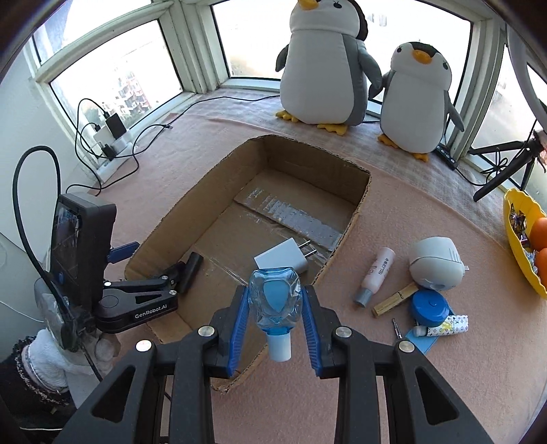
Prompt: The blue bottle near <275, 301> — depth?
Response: 0.106 m.

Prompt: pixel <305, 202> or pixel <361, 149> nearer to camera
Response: Pixel <305, 202>.

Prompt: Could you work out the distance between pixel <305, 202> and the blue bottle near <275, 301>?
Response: 0.188 m.

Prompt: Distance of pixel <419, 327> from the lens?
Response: 0.170 m.

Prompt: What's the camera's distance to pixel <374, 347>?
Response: 0.070 m.

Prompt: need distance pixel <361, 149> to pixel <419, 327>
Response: 0.294 m.

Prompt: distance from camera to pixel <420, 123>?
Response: 0.249 m.

